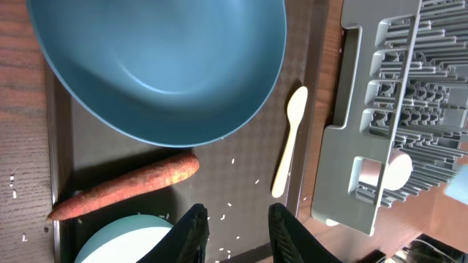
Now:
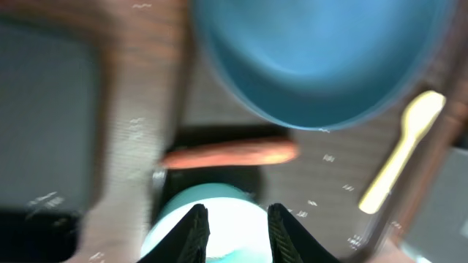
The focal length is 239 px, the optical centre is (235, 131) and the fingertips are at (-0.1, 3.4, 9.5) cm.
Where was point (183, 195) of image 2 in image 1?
[90, 242]
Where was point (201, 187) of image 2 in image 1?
[110, 226]
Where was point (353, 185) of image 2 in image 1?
[260, 177]
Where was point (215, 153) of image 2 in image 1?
[116, 189]
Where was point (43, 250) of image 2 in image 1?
out of view
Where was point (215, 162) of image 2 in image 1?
[118, 197]
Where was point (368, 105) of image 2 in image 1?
[253, 110]
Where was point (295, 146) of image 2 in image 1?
[197, 160]
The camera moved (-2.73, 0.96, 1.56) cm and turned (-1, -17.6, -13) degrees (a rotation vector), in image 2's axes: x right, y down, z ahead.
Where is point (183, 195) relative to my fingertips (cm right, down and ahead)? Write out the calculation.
Match in image 1: (90, 242)
Lens distortion: small, but the shift is too small to rely on once the turn is undone
Estimated depth ≈ 22.5 cm
Right of the camera = (x - centre x) × depth / focal length = (183 - 235) × 22.5 / 239 = -4.9 cm
Down from the camera = (y - centre y) × depth / focal length = (195 - 131) × 22.5 / 239 = 6.0 cm
From the fingertips = (right, down, depth) - fingertips = (-4.9, 6.0, 22.5) - (-0.1, 3.4, 9.5) = (-4.8, 2.6, 13.0) cm
Would closing now pinch that exact spot? no
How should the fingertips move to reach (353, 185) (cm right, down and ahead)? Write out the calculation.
Match in image 1: (260, 177)
Lens distortion: small
Without the rotation = (260, 177) rotated by (1, 17.6, 13) degrees = (326, 190)
Parallax in x = 326 - 353 = -27 px
Pixels from centre = 326 - 235 = 91 px
Depth = (focal length × move right - pixels from centre × move ahead) / parallax = (239 × (-2.73) - 91 × 1.56) / (-27) = (-652.47 - 141.96) / (-27) = -794.43 / (-27) = 29.4 cm
Right of the camera = (x - centre x) × depth / focal length = (353 - 235) × 29.4 / 239 = 14.5 cm
Down from the camera = (y - centre y) × depth / focal length = (185 - 131) × 29.4 / 239 = 6.6 cm
From the fingertips = (right, down, depth) - fingertips = (14.5, 6.6, 29.4) - (-0.1, 3.4, 9.5) = (14.6, 3.2, 19.9) cm
Would closing now pinch that exact spot? no
